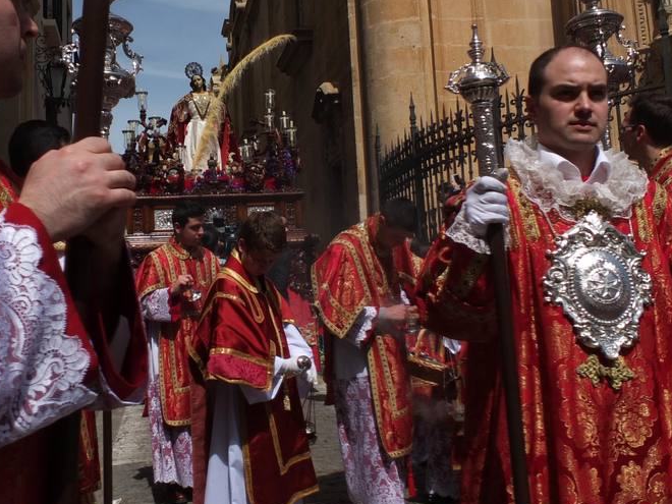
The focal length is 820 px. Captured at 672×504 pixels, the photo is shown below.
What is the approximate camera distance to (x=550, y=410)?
8.66ft

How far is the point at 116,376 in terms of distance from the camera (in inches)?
61.9

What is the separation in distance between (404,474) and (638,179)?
13.5 ft

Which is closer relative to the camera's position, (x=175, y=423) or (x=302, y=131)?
(x=175, y=423)

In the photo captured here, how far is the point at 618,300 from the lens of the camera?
2.67 m

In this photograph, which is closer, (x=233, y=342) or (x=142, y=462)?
(x=233, y=342)

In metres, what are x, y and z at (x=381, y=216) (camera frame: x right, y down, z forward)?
(0.33, -0.27, 6.15)

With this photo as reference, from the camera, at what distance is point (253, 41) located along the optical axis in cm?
3269

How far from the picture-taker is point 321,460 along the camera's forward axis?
26.7ft

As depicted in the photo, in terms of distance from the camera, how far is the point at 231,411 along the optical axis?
490 centimetres

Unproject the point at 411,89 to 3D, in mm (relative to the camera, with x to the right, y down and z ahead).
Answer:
(1237, -2699, 13680)

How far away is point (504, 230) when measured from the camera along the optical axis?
101 inches

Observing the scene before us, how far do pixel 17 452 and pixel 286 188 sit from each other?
42.1ft

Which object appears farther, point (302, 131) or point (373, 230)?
point (302, 131)

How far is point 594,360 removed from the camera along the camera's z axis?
2.64m

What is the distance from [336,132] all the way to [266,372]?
12.6 metres

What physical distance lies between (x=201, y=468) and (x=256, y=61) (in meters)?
26.1

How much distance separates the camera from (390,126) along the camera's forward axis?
13.6 metres

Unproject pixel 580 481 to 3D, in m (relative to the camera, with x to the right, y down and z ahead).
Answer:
(0.72, 0.67, 2.56)

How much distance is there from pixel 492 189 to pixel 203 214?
18.6 feet

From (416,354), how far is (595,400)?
3828mm

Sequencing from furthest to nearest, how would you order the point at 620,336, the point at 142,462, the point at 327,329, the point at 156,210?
the point at 156,210, the point at 142,462, the point at 327,329, the point at 620,336

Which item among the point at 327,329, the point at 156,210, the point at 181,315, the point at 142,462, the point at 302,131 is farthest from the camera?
the point at 302,131
